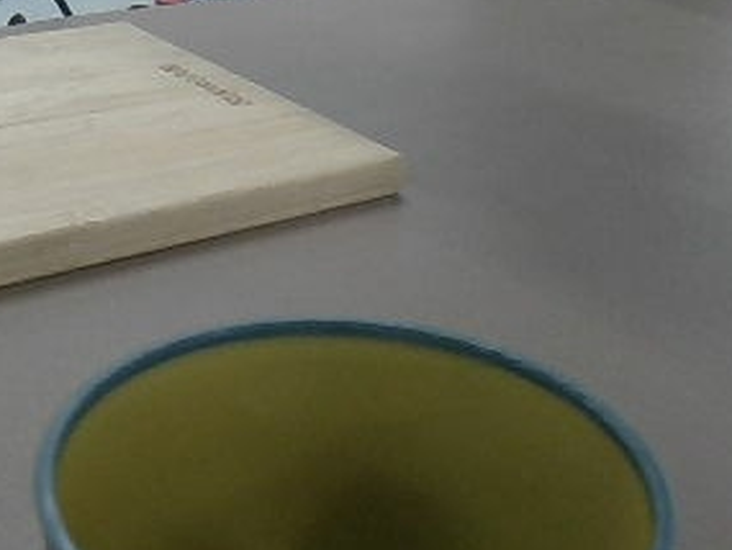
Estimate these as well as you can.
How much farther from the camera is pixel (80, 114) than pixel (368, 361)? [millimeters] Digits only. 329
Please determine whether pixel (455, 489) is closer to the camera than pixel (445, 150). yes
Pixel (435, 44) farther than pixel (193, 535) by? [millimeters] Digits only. 535
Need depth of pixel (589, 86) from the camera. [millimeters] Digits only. 670
